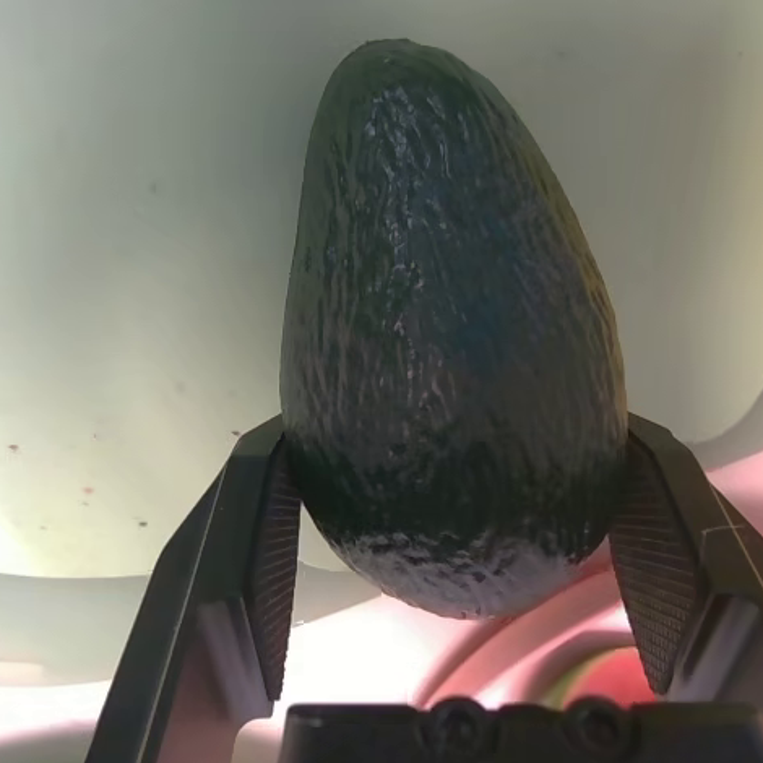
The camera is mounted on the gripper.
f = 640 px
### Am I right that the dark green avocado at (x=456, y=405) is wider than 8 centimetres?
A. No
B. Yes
A.

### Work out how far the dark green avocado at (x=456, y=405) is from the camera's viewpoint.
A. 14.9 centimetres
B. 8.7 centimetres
B.

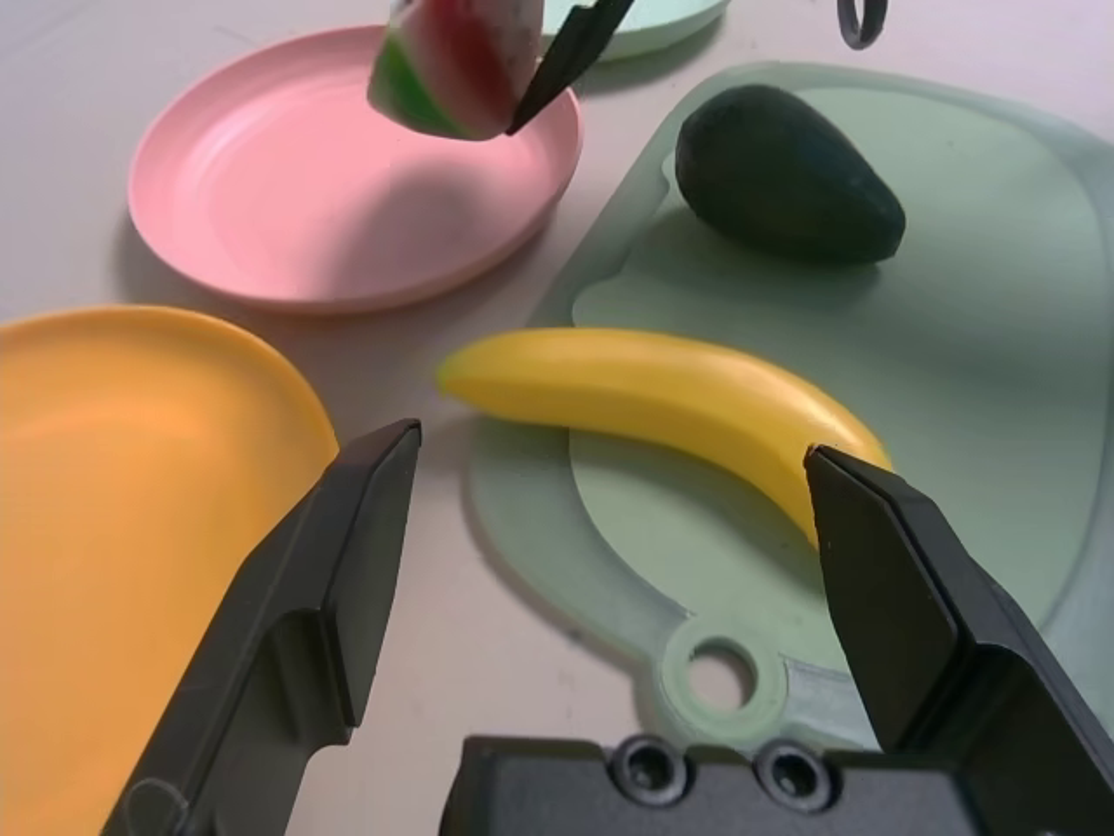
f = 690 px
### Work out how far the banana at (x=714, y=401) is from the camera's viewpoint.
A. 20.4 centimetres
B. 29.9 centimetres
A.

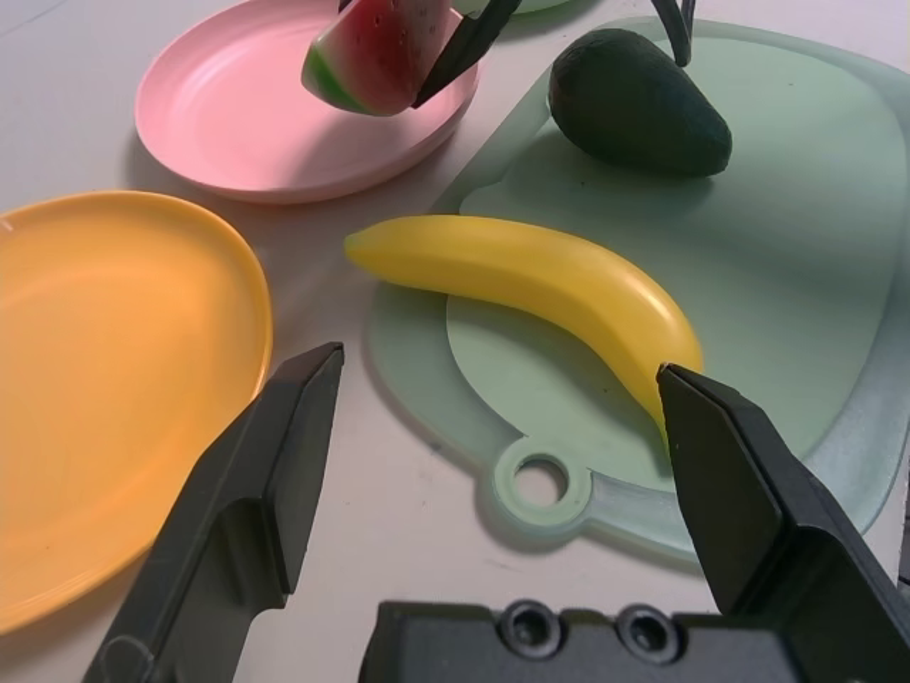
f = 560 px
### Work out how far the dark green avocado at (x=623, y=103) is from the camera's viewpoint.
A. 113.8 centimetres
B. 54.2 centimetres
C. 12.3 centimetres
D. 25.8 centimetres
D.

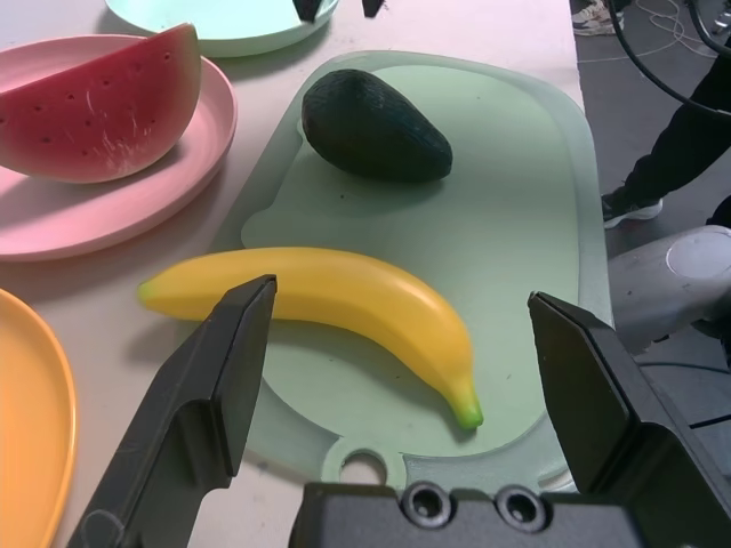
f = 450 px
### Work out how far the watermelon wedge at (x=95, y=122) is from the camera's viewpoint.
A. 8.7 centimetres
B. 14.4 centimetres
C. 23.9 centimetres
C.

